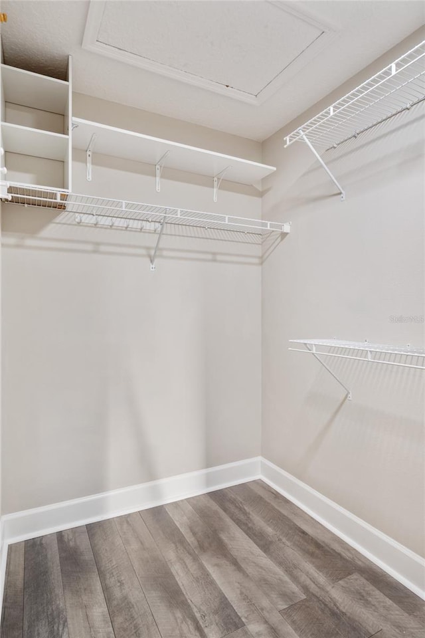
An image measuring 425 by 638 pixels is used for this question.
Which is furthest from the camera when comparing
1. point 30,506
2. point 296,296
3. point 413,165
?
point 296,296

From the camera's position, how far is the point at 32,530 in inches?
76.0

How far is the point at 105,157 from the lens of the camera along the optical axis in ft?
6.96

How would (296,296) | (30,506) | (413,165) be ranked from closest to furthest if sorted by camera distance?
(413,165), (30,506), (296,296)

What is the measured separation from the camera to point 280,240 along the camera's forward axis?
247 cm

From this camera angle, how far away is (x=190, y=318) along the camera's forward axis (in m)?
2.39

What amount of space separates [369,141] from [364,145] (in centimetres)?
3

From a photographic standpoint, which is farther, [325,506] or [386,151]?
[325,506]

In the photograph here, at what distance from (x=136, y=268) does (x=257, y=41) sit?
1.28 metres

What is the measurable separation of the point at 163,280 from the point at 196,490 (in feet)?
4.51

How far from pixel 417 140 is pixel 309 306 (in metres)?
0.99

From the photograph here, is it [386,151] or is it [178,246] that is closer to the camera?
[386,151]

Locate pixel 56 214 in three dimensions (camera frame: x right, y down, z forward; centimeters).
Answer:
(-85, -56, 199)

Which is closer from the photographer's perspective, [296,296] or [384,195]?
[384,195]

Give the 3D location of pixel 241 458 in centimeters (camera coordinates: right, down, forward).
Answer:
(20, 99, 259)

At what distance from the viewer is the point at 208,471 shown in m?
2.44

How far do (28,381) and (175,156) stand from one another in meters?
1.50

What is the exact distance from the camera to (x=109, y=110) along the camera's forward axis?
2.11 m

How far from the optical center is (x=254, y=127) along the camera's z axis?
7.95ft

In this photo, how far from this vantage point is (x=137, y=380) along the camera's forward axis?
7.27 feet

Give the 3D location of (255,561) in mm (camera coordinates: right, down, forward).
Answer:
(210, 1167, 1771)

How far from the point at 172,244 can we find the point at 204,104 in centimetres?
82

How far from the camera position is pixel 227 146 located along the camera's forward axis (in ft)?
8.19
